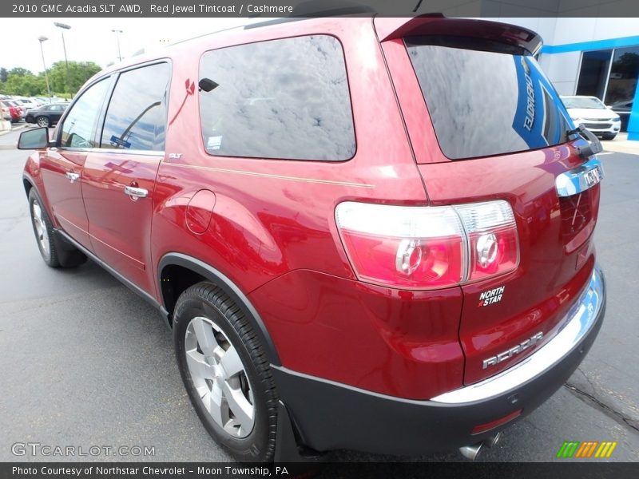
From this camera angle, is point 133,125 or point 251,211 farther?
point 133,125

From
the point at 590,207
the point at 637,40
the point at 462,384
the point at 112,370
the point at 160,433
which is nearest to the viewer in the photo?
the point at 462,384

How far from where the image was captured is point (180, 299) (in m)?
2.08

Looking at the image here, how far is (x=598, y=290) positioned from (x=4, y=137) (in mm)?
25675

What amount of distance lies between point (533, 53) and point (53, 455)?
2993 millimetres

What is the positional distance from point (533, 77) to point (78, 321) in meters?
3.46

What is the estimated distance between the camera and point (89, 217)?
3049 millimetres

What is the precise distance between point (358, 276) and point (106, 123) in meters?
2.39

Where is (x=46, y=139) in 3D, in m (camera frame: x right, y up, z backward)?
(-2.32, 0.85, -3.69)

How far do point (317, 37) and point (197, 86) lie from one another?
29.7 inches

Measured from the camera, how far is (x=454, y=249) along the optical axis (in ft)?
4.26

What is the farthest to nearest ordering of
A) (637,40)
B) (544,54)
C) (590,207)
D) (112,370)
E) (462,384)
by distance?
(544,54) > (637,40) > (112,370) > (590,207) > (462,384)

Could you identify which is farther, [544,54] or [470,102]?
[544,54]

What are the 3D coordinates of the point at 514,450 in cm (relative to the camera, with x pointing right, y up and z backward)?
(94, -102, -210)

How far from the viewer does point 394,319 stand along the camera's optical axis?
4.26ft

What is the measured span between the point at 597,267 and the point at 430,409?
1.44m

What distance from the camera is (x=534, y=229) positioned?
4.89 feet

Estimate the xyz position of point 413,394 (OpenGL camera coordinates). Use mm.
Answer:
(293, -485, -1356)

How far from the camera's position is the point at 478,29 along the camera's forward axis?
1.61m

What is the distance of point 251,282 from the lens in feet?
5.26

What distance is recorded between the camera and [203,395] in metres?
2.15

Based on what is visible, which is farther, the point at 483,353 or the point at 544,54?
the point at 544,54

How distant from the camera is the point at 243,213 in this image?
1.63m
